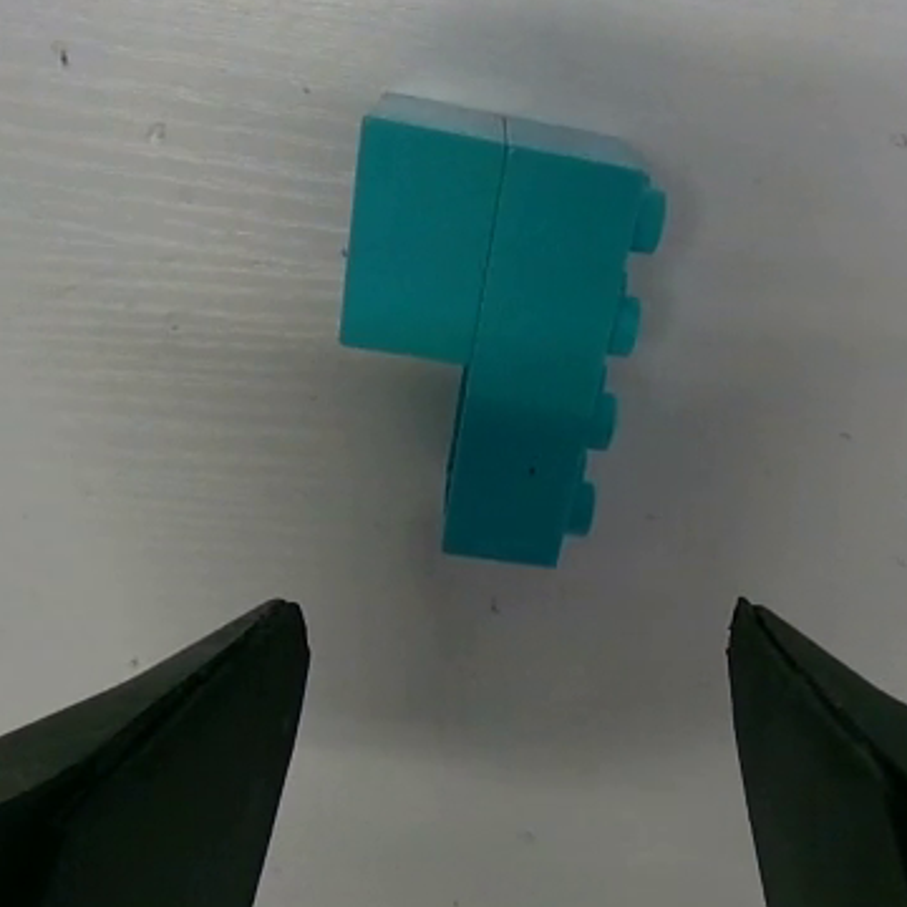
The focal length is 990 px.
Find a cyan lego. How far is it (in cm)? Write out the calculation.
Location: (497, 228)
Endpoints: (343, 308), (605, 359)
Size in pixels = √((605 - 343)² + (359 - 308)²) = 267 px
Actual size ≈ 3.8 cm
Distance from the camera = focal length × actual size / size in pixels = 990 × 3.8 / 267 = 14.1 cm
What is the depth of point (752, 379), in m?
0.181
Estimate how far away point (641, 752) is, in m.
0.223
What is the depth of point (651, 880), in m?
0.245
